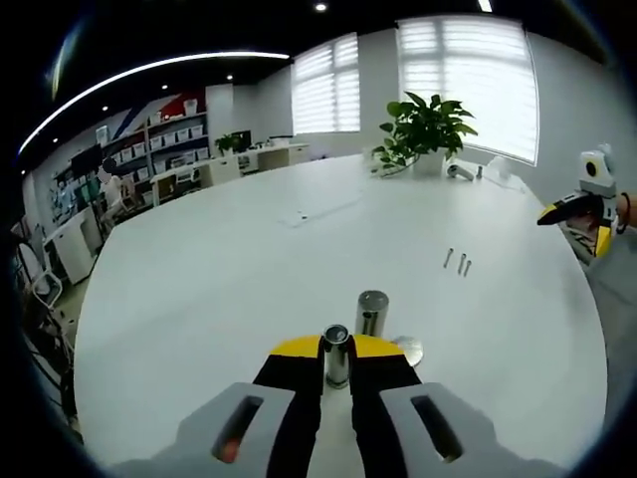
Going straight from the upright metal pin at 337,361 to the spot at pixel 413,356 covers 0.07 meters.
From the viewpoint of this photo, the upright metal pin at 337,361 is 0.12 meters away.
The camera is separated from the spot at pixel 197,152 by 3.60 meters.
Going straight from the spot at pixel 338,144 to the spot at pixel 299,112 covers 1.26 meters.
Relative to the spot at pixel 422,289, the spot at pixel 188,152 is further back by 3.24 meters.
